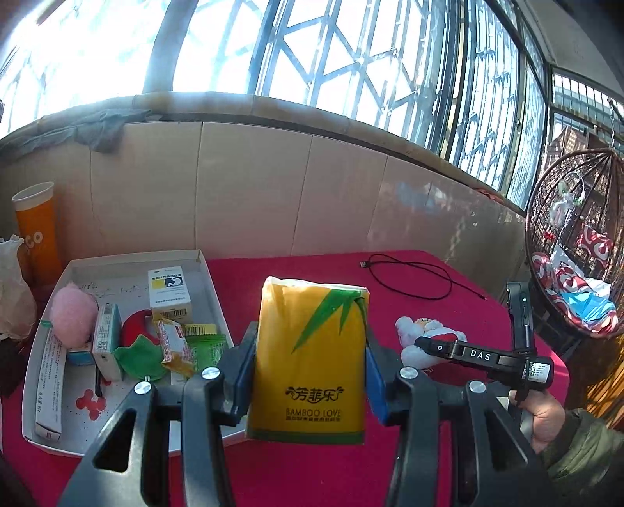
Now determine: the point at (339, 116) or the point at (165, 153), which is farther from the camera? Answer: The point at (339, 116)
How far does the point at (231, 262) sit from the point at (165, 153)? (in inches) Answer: 9.1 in
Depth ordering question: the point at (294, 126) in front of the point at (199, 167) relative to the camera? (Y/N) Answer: N
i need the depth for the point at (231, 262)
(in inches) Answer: 17.2 in
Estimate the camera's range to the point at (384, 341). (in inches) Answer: 12.9 in
